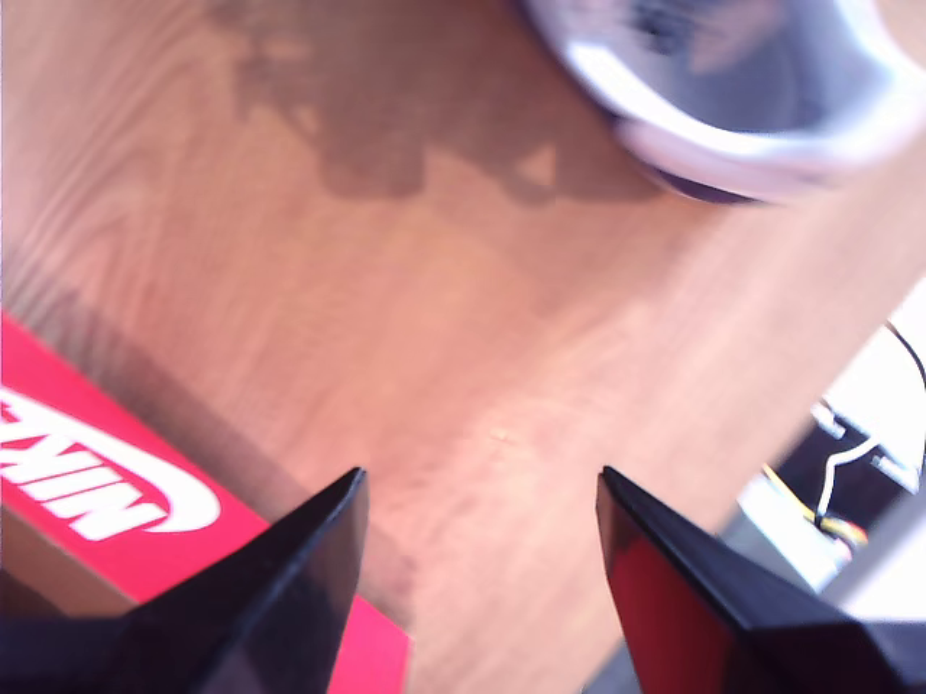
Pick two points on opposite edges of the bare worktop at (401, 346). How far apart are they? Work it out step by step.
Physical span ≈ 33.9 cm
Endpoints: (60, 346), (858, 346)
Apparent span = 858 - 60 = 798 px
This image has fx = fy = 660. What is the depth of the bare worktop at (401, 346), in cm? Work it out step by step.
Depth = focal length · physical span / apparent span = 660 · 33.9 / 798 = 28.0 cm
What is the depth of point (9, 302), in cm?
28.8
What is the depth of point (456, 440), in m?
0.290
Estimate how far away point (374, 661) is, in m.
0.263
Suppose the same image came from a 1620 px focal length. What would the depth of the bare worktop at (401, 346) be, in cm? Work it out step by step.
Depth = focal length · physical span / apparent span = 1620 · 33.9 / 798 = 68.8 cm
